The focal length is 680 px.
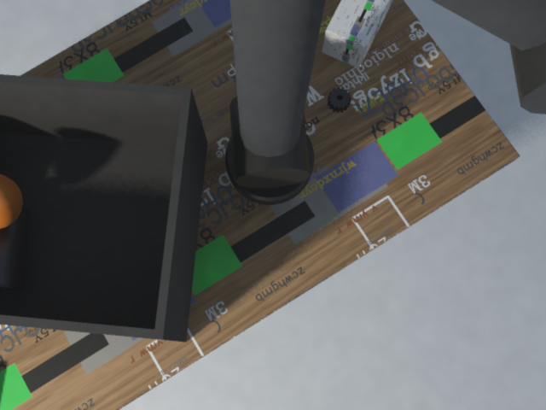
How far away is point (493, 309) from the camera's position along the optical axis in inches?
72.20

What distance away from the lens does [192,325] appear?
0.980m

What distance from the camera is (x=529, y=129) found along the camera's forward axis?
1939mm

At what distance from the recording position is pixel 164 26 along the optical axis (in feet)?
3.538

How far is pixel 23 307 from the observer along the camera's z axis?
3.221 ft

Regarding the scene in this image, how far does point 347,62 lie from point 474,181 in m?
0.262

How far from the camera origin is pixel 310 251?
1004mm

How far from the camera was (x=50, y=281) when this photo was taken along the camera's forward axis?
990mm

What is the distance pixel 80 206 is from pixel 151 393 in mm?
914

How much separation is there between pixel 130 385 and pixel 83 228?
9.45 inches

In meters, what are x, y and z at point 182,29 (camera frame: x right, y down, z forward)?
(-0.143, -0.278, 1.077)

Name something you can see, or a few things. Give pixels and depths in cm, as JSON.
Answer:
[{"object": "gear", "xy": [339, 100], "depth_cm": 103.1}]

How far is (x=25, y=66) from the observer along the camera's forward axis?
1.975 m

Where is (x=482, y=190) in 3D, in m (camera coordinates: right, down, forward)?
(0.572, -0.038, 1.901)
